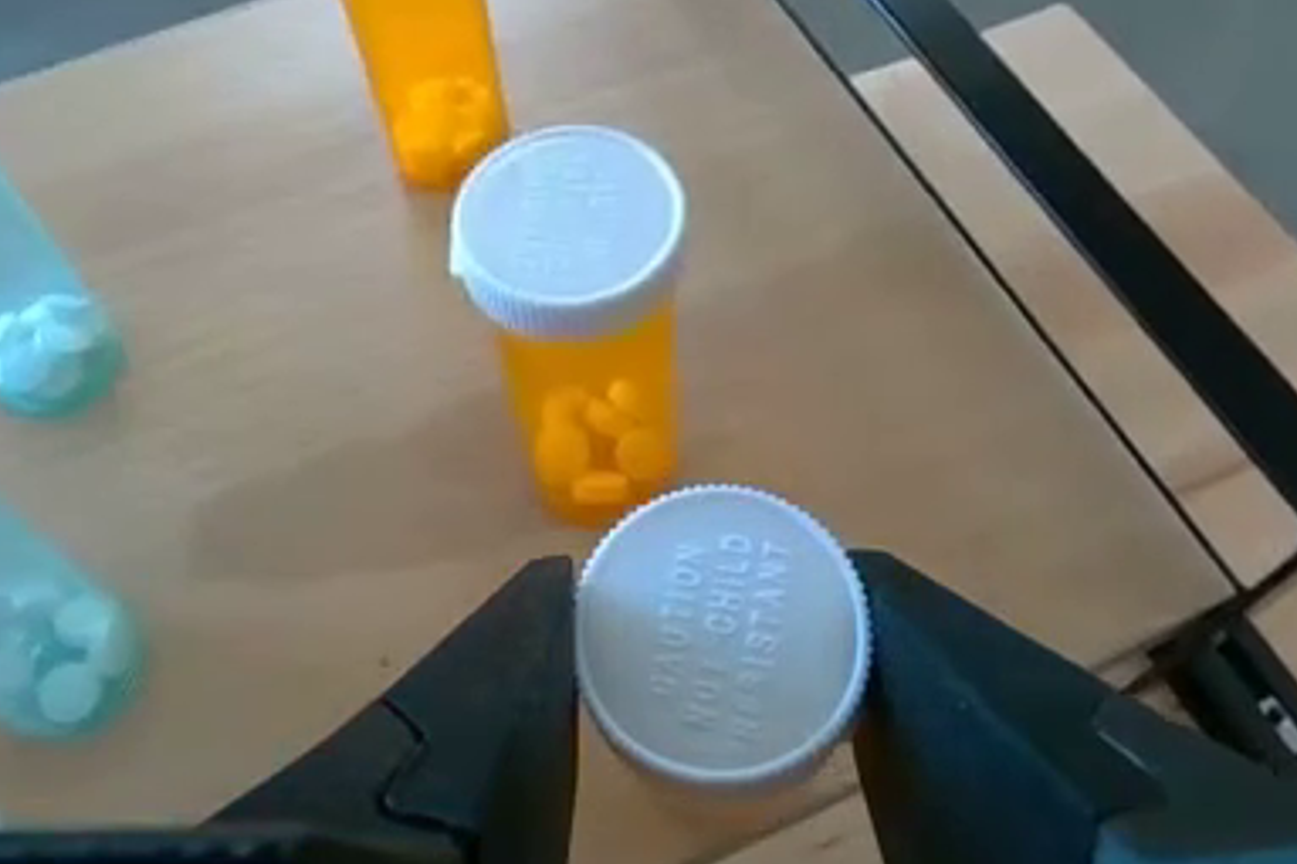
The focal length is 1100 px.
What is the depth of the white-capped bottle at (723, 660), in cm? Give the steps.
Actual size ≈ 2.7 cm
Opposite edges: (723, 486), (723, 791)
Size in the image = 791 − 486 = 305 px
Depth = focal length × actual size / size in the image = 1100 × 2.7 / 305 = 9.7 cm
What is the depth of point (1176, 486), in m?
0.335
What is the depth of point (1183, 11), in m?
1.558
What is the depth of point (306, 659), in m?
0.165
